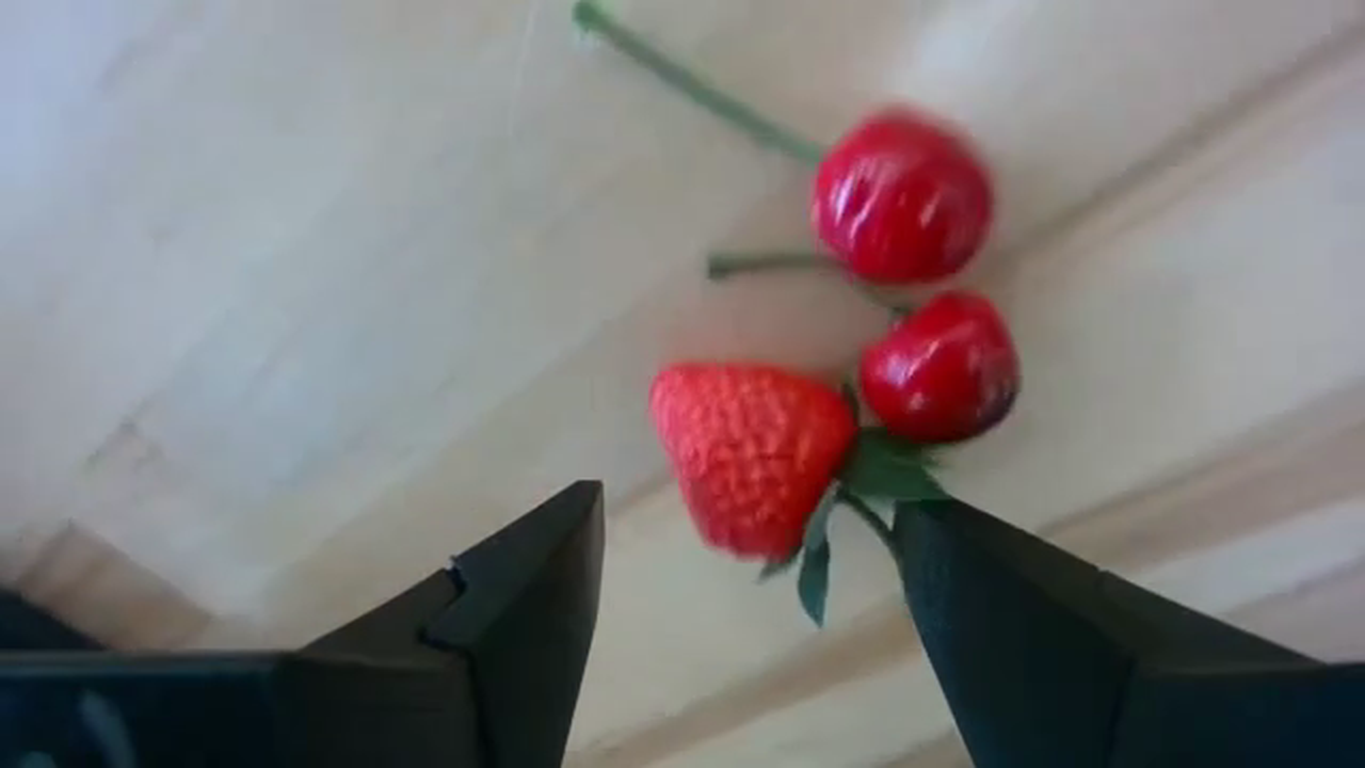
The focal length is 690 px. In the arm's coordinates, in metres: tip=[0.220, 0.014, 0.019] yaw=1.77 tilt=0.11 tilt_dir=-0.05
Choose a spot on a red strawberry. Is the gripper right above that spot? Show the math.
Red strawberry: at (743, 446)
Where the gripper would land: (752, 511)
Error right in the picture: about -0.002 m
Error up in the picture: about 0.013 m
Picture right, in the arm's axes = (cos(yaw), sin(yaw)) = (cos(1.77), sin(1.77)) = (-0.198, 0.980)
Picture up, in the arm's axes = (-sin(yaw), cos(yaw)) = (-0.980, -0.198)
Move = error right * picture right + error up * picture up = -0.002 * (-0.198, 0.980) + 0.013 * (-0.980, -0.198) = (-0.012, -0.005) m
Goal = tip + move = (0.220, 0.014) + (-0.012, -0.005) = (0.208, 0.009) m
Length of the move = sqrt((-0.012)^2 + (-0.005)^2) = 0.013 m
Lined up (within 0.02 m)? 0.013 < 0.02, so yes
